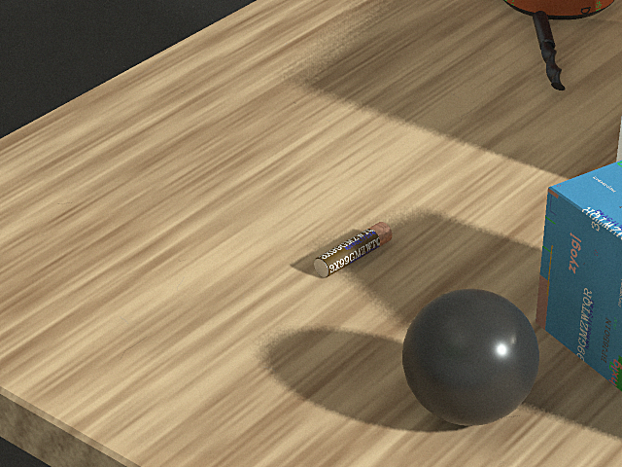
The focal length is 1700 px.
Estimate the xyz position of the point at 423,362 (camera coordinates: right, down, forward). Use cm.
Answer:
(4.5, 5.2, 68.5)

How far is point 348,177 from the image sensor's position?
874mm

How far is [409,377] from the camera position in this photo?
0.696 m

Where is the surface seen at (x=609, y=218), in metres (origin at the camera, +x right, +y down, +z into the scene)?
(0.125, -0.006, 0.709)

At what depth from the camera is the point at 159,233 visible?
32.74 inches

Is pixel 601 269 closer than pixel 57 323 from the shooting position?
Yes

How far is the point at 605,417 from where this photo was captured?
0.716 metres

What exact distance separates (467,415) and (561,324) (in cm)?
8.7

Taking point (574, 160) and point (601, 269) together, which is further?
point (574, 160)

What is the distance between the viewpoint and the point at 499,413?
69.0cm

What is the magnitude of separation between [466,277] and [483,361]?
128 mm

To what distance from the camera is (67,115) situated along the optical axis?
0.927 meters

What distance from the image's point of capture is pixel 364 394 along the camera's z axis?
0.729m

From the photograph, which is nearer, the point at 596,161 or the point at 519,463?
the point at 519,463

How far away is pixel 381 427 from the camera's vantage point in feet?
2.331

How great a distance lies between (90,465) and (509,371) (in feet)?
0.589

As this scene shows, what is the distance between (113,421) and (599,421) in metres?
0.204
